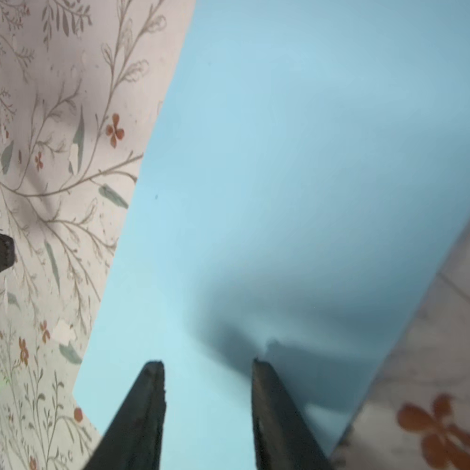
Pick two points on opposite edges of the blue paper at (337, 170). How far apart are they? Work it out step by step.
Actual size ≈ 9.7 cm
Opposite edges: (175, 73), (454, 240)
Size in pixels = √((454 − 175)² + (240 − 73)²) = 325 px
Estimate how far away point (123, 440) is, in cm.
6.4
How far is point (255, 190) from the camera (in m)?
0.10
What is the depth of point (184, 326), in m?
0.12
